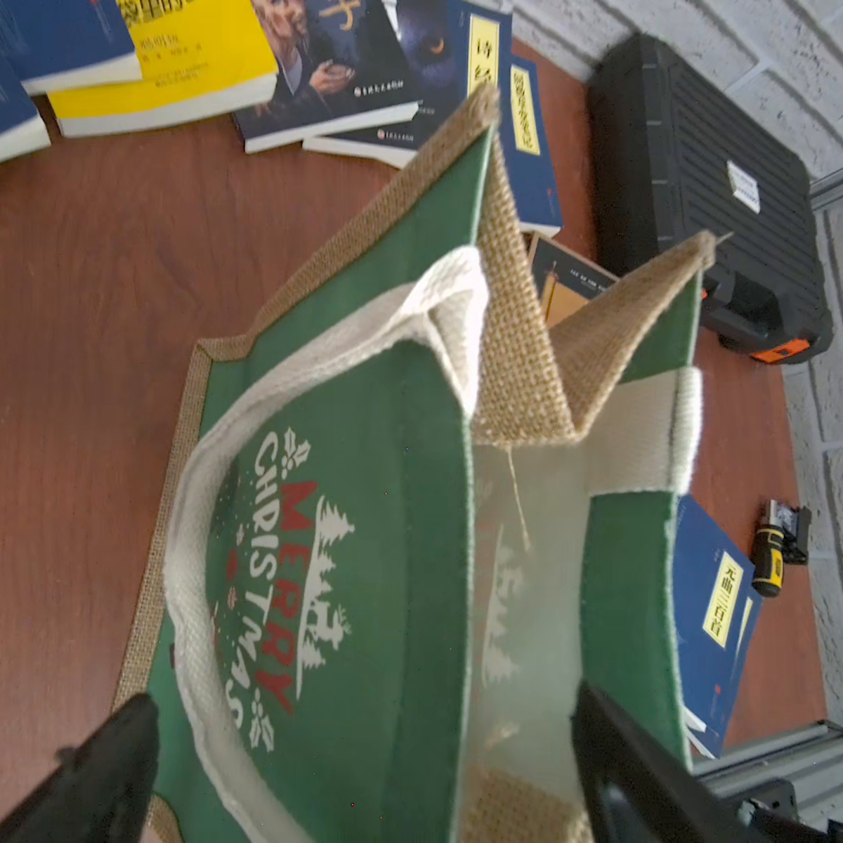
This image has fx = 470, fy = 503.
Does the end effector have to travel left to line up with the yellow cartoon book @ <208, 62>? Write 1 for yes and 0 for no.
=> 1
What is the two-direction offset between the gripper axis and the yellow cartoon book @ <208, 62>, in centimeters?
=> Left 10.4 centimeters, then up 14.9 centimeters.
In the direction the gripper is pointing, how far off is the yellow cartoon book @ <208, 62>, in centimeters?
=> 30.9 centimeters.
